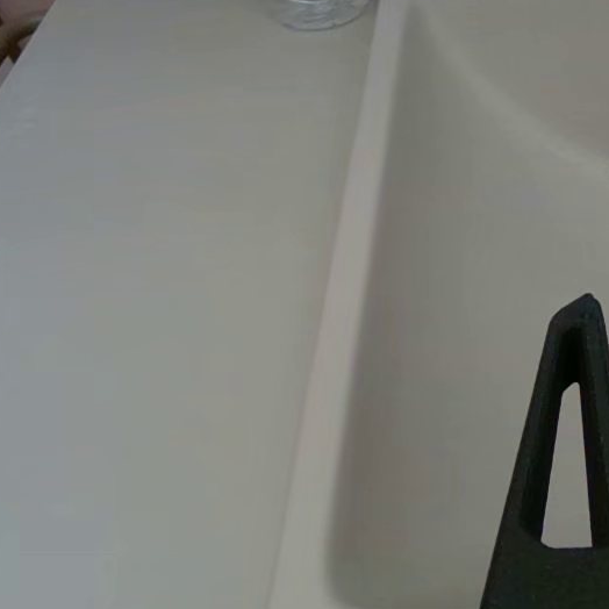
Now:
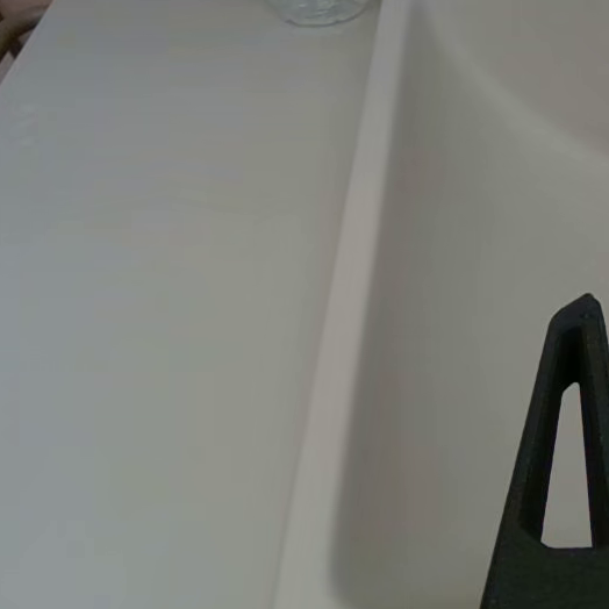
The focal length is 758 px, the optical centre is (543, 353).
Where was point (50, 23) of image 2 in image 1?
[49, 27]
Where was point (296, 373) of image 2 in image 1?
[294, 374]
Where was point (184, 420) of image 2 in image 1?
[182, 421]
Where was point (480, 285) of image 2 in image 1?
[476, 287]
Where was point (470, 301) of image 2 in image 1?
[466, 303]
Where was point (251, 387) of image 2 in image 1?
[249, 388]
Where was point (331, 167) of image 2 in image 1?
[329, 170]
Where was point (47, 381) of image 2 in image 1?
[45, 383]
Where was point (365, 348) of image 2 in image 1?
[362, 348]
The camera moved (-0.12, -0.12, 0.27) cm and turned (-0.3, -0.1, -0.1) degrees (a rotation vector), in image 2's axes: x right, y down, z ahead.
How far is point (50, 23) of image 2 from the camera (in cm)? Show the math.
Same point in image 1: (49, 27)
Lens distortion: too large to triangulate
Estimated depth ≈ 48.4 cm
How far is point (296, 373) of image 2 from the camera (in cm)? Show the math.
Same point in image 1: (294, 374)
Lens distortion: small
Corrected for the turn = (294, 374) rotated by (0.3, 0.1, 0.1) degrees = (295, 370)
Parallax in y = 370 − 373 = -3 px, too small to triangulate
Estimated depth ≈ 35.7 cm
